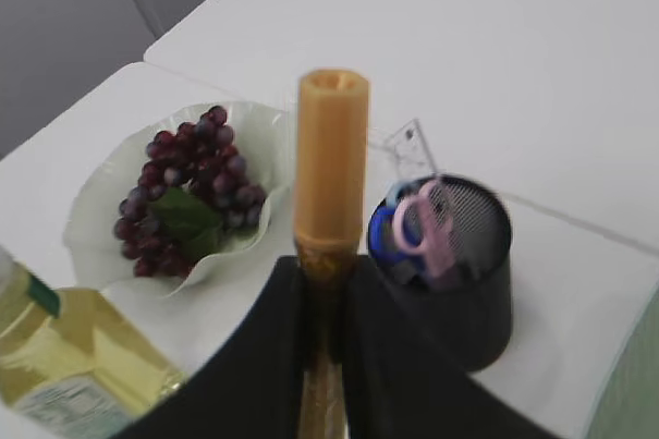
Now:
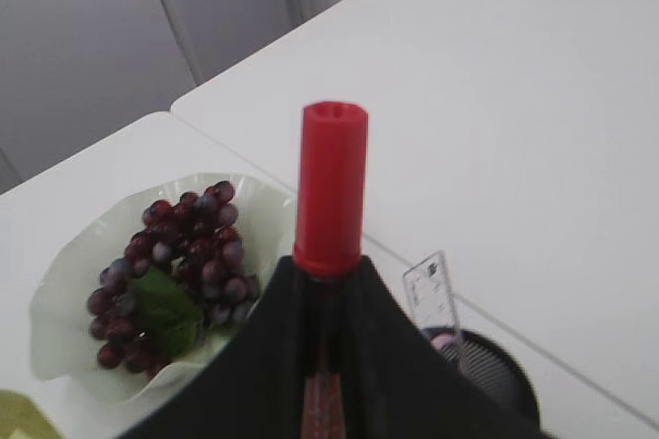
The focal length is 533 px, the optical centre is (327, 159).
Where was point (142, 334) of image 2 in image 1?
[170, 246]
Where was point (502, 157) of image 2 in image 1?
[461, 51]
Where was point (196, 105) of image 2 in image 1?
[168, 50]
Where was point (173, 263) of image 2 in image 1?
[183, 186]
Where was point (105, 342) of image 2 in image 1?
[138, 259]
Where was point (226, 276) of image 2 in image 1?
[234, 185]
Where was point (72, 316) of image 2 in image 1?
[102, 244]
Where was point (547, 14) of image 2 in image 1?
out of view
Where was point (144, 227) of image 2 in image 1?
[149, 159]
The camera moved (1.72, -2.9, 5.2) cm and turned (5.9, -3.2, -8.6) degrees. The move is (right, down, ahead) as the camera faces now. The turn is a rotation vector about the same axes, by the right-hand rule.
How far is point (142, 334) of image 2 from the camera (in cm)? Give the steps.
Match in image 1: (170, 246)
Lens distortion: small
Without the rotation = (170, 246) rotated by (-5.9, 3.2, 8.6) degrees = (184, 279)
Parallax in y = 279 - 334 = -55 px
Pixels from centre = 279 - 159 = 120 px
Depth = (focal length * move down - pixels from centre * move ahead) / parallax = (533 * (-2.9) - 120 * 5.2) / (-55) = (-1545.7 - 624) / (-55) = -2169.7 / (-55) = 39.4 cm
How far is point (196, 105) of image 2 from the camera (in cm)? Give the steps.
Match in image 1: (168, 50)
Lens distortion: small
Without the rotation = (168, 50) rotated by (-5.9, 3.2, 8.6) degrees = (216, 88)
Parallax in x = 216 - 196 = 20 px
Pixels from centre = 216 - 327 = -111 px
Depth = (focal length * move right - pixels from centre * move ahead) / parallax = (533 * 1.72 - (-111) * 5.2) / 20 = (916.76 - (-577.2)) / 20 = 1493.96 / 20 = 74.7 cm
